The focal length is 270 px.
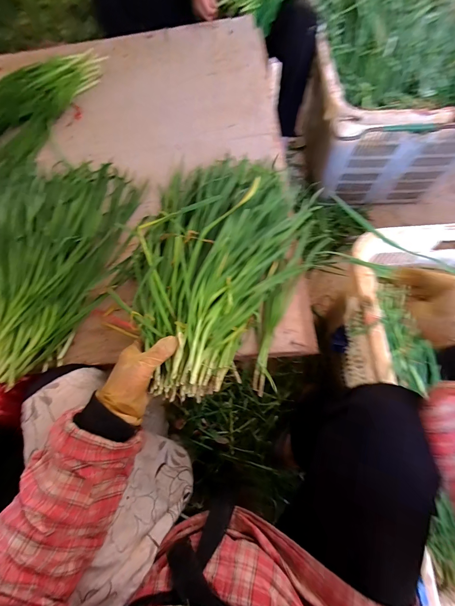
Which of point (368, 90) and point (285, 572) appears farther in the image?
point (368, 90)

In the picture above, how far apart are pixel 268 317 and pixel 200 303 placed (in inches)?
4.82

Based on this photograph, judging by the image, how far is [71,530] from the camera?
0.279 m

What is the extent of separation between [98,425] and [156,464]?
0.208 meters

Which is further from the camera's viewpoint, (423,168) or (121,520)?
(423,168)

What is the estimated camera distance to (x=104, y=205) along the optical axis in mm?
526

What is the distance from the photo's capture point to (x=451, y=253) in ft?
1.852

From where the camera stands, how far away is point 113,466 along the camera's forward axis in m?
0.295

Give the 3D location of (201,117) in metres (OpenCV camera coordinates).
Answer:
(-0.059, -0.416, 0.598)

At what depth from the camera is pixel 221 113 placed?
0.601 m

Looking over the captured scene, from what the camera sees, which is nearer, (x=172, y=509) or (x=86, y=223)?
(x=172, y=509)

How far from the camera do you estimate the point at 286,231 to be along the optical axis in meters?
0.468

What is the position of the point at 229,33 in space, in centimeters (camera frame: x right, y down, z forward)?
(0.5, -69.6, 69.0)

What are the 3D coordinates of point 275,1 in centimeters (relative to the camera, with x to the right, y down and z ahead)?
(13.9, -87.2, 77.1)

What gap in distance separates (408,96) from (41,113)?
2.914 ft

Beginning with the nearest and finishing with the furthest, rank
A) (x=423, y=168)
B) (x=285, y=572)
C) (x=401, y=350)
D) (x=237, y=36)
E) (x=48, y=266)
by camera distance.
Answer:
1. (x=285, y=572)
2. (x=48, y=266)
3. (x=401, y=350)
4. (x=237, y=36)
5. (x=423, y=168)

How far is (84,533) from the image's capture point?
293mm

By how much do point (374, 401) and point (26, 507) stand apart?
394mm

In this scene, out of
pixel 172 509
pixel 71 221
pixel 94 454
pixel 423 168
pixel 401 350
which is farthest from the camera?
pixel 423 168

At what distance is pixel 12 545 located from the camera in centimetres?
25.5

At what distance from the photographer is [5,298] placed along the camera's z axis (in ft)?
1.366

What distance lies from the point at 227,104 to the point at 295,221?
0.352m

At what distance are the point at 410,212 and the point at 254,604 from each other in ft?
3.687
